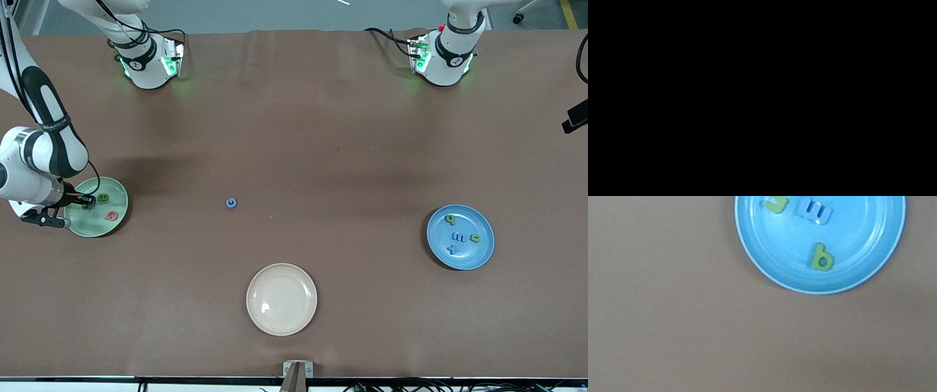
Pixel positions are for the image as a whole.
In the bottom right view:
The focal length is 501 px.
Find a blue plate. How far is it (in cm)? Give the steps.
Location: (867, 236)
Endpoints: (735, 207), (905, 207)
Size in pixels = 905 - 735 = 170 px
Physical size: about 20.0 cm
Depth = focal length * physical size / size in pixels = 501 * 20.0 / 170 = 58.9 cm
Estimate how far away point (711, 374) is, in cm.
65.8
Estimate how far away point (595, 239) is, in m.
0.620
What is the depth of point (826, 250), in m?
0.614
